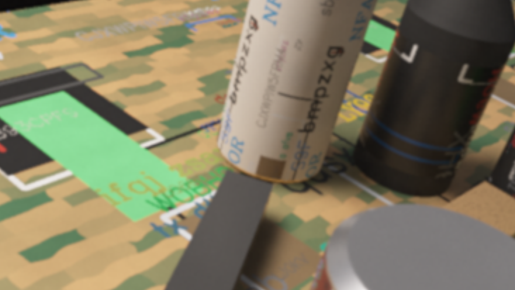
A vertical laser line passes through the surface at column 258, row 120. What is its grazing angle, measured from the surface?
0 deg
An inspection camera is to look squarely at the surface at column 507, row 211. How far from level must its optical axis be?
90 deg
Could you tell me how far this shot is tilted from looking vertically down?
61 deg
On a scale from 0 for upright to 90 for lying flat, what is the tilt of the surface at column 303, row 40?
0 deg
